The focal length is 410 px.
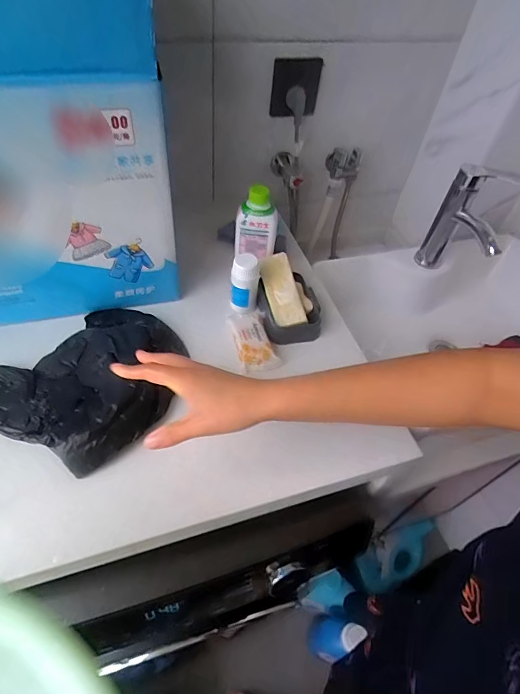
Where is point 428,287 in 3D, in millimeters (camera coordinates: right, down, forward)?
(325, -115, 791)

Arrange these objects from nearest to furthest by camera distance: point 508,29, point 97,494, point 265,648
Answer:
point 97,494 → point 508,29 → point 265,648

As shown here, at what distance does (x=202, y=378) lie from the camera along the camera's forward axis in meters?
0.393

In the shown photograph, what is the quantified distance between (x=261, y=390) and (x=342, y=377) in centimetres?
7.7

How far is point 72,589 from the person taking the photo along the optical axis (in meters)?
0.460

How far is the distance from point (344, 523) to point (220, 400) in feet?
0.942

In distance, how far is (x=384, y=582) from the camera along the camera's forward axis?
1.117 metres

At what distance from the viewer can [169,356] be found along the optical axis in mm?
439

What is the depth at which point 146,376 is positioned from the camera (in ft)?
1.320

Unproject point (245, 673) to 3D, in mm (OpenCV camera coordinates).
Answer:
(-36, 806, 1017)

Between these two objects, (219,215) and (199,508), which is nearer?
(199,508)

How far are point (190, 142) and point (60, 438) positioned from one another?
0.584 metres

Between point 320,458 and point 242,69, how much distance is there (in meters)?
0.621

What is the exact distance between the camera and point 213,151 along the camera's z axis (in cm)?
77.8

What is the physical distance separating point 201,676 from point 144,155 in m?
1.132

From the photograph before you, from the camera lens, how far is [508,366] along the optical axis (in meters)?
0.351

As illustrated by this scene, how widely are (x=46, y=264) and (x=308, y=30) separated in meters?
0.689

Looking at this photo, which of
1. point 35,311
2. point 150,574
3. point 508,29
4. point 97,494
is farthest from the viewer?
point 508,29

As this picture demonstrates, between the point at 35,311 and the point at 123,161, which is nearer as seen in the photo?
the point at 123,161

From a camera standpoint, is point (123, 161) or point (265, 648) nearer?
point (123, 161)

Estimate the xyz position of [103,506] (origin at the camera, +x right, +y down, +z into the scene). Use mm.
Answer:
(-169, 172, 440)

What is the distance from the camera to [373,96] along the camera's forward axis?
75.7cm

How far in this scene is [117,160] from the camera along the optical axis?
461mm
